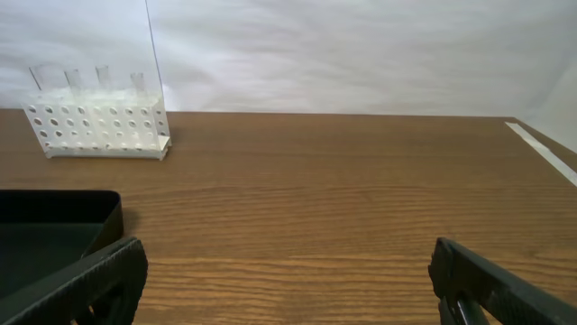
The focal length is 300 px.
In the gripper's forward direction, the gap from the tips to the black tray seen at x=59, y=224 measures 15 cm.
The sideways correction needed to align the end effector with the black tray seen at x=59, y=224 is 27 cm left.
